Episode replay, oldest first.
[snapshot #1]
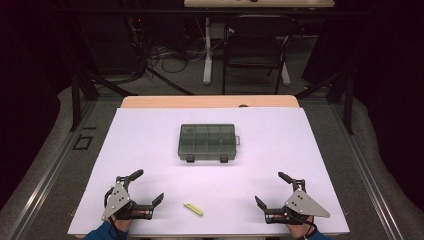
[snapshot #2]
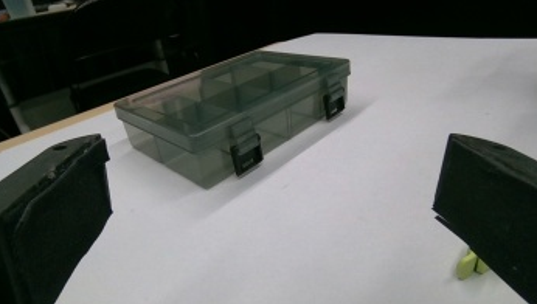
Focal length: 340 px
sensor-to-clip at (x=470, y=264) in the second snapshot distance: 6.5in
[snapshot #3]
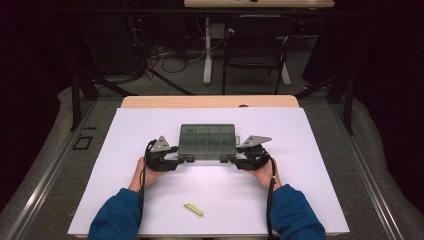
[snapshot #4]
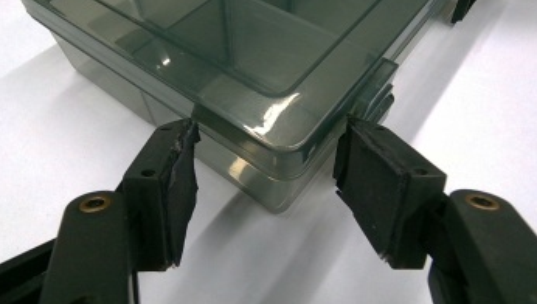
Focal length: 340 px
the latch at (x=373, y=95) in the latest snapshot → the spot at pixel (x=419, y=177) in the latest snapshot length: 1.3in
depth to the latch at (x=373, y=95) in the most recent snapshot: 3.7in
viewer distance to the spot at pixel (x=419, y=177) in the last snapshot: 2.7in
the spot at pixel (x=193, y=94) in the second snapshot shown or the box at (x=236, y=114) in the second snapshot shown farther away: The spot at pixel (x=193, y=94) in the second snapshot shown
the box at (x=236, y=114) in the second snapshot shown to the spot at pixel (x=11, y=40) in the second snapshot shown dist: 62.1in
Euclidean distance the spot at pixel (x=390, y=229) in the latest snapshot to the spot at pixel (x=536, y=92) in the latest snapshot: 5.3in
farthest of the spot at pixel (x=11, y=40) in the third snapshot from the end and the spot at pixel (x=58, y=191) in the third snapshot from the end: The spot at pixel (x=11, y=40) in the third snapshot from the end
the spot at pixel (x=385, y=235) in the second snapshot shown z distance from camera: 7.7in
